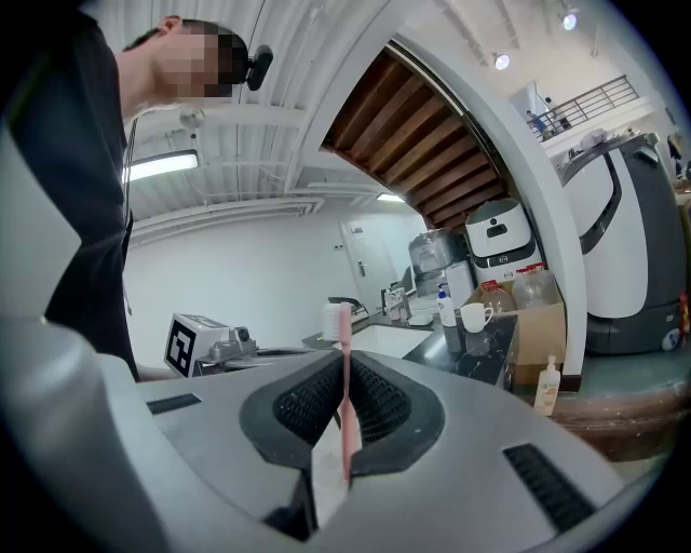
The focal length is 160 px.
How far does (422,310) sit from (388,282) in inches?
89.84

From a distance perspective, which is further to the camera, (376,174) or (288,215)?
(288,215)

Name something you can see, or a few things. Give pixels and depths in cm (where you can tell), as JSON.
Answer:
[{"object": "pink toothbrush", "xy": [346, 366]}, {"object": "cup", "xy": [474, 317], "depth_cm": 44.4}]

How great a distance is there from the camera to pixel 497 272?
1035mm

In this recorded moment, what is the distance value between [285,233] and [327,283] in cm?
117.8

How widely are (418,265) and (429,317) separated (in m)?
1.198

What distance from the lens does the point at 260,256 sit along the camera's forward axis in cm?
249.5

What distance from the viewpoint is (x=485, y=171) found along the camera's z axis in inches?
57.25

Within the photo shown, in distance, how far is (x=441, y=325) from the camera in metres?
0.602

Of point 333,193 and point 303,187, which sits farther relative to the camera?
point 333,193

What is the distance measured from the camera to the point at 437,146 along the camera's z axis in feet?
4.619

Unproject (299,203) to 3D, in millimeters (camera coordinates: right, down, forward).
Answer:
(-785, -1144, 2552)

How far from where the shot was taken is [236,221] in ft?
7.811

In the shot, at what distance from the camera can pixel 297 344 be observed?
2504 mm

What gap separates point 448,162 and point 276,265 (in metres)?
2.840

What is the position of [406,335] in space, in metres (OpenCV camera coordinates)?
(0.259, 0.274, 0.653)

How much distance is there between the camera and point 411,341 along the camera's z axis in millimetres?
574

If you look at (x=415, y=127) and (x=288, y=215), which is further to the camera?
(x=288, y=215)
